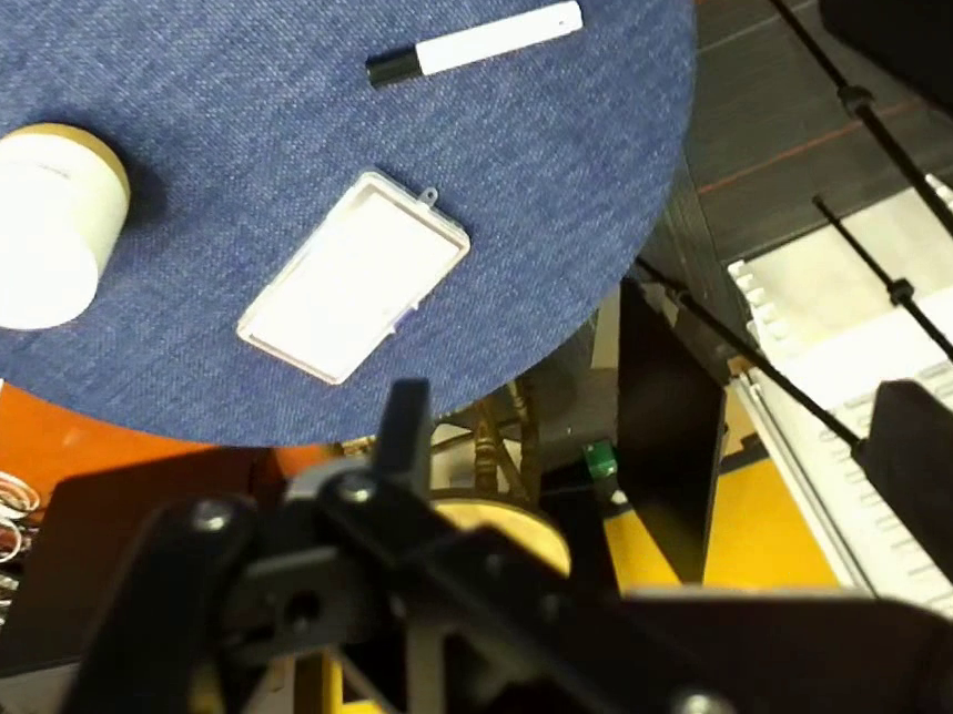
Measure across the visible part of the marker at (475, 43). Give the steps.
Real span ≈ 14.2 cm
Opposite edges: (368, 74), (580, 14)
Span in pixels = sqrt((580 - 368)^2 + (74 - 14)^2) = 220 px
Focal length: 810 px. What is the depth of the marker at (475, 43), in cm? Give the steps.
Depth = focal length * real span / span in pixels = 810 * 14.2 / 220 = 52.3 cm
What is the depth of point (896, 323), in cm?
144.7
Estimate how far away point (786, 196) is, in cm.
163.2
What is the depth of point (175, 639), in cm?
8.6
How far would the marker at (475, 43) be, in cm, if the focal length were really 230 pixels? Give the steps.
Depth = focal length * real span / span in pixels = 230 * 14.2 / 220 = 14.8 cm
